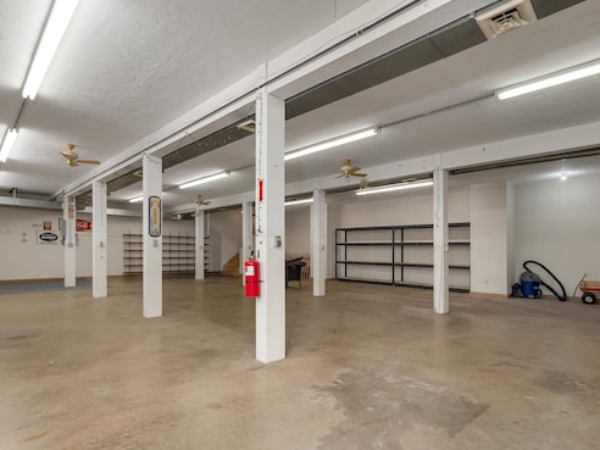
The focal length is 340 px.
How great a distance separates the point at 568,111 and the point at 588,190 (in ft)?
15.8

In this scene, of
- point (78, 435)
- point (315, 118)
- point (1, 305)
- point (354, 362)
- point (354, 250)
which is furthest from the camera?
point (354, 250)

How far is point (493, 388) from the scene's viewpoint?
2931mm

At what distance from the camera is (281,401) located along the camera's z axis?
2.66 m

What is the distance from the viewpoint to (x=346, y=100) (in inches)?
168

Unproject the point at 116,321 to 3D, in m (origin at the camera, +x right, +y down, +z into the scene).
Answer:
(-3.06, 1.61, 5.67)

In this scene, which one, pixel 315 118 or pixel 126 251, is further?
pixel 126 251

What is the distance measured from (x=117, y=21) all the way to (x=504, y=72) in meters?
3.80

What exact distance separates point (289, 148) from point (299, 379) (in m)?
4.31

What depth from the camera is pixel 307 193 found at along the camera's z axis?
384 inches

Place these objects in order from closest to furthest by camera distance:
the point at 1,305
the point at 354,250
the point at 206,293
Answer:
1. the point at 1,305
2. the point at 206,293
3. the point at 354,250

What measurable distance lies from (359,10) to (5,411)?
13.5 feet

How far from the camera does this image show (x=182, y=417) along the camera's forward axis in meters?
2.42

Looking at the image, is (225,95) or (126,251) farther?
(126,251)

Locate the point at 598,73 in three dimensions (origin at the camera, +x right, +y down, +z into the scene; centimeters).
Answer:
(318, -161, 357)

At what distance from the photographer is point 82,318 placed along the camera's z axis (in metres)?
5.86

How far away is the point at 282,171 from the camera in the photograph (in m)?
3.73

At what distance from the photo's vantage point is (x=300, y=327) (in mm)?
5201

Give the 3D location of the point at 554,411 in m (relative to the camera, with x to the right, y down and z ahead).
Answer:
(1.94, 1.43, 2.52)

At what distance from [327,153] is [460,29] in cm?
425

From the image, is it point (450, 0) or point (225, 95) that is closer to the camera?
point (450, 0)

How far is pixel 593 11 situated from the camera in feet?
8.78

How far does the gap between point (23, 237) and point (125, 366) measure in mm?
12086
